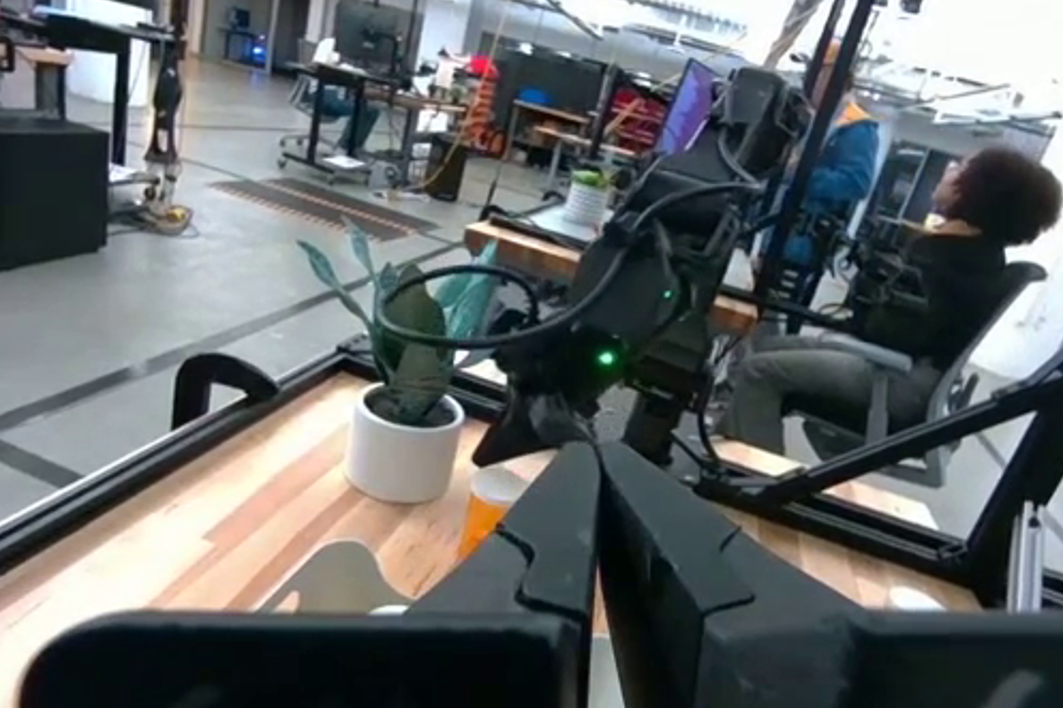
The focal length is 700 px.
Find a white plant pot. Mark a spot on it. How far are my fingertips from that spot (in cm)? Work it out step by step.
Where the fingertips would meet: at (607, 477), depth: about 11.0 cm
White plant pot: at (398, 467), depth: about 60.4 cm
Ahead = object depth - fingertip depth = 60.4 - 11.0 = 49.4 cm
Right of the fingertips: about -13.6 cm
Down from the fingertips: about 7.8 cm
Distance = sqrt(ahead^2 + right^2 + down^2) = sqrt(49.4^2 + (-13.6)^2 + 7.8^2) = 51.8 cm
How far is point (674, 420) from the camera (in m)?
0.756
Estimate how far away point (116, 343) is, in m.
2.622
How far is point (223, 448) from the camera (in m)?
0.625
